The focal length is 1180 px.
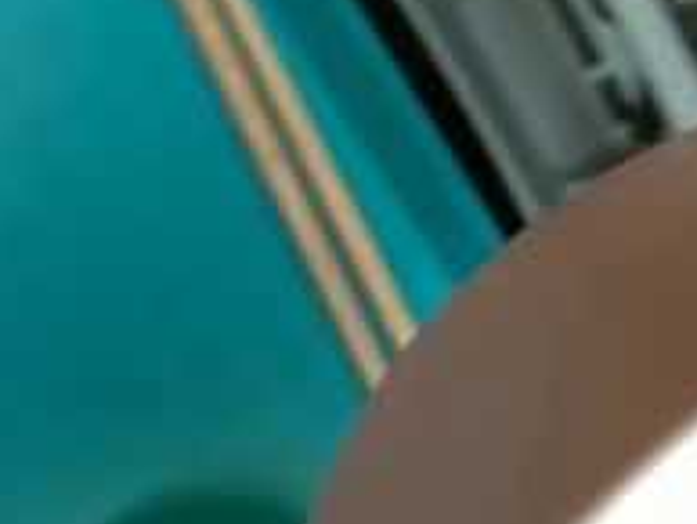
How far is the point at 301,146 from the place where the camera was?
30.5 cm

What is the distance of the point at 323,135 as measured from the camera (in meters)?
0.308

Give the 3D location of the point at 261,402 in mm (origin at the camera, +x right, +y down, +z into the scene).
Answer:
(-23, 37, 310)

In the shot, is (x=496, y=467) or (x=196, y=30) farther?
(x=196, y=30)

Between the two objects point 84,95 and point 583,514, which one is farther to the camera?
point 84,95

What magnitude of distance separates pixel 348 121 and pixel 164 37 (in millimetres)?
53

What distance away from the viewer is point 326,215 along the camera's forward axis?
0.310 m

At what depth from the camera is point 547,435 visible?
68mm

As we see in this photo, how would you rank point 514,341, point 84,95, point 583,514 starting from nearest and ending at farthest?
point 583,514 → point 514,341 → point 84,95

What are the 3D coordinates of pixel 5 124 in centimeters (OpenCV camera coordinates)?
(-8.2, -3.3, 27.6)

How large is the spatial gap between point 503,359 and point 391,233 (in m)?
0.238

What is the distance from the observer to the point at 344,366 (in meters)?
0.319

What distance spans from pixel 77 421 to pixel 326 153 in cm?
9.4

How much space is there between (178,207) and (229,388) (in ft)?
0.162

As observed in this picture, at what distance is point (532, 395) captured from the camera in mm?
74

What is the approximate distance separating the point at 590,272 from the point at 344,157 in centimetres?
23.2

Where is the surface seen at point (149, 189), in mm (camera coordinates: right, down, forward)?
(-50, -18, 292)

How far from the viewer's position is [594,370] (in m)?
0.069

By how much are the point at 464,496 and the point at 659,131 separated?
19.4 centimetres

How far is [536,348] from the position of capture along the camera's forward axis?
0.257ft

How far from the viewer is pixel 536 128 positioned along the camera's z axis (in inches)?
10.98

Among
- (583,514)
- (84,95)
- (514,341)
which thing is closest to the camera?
(583,514)
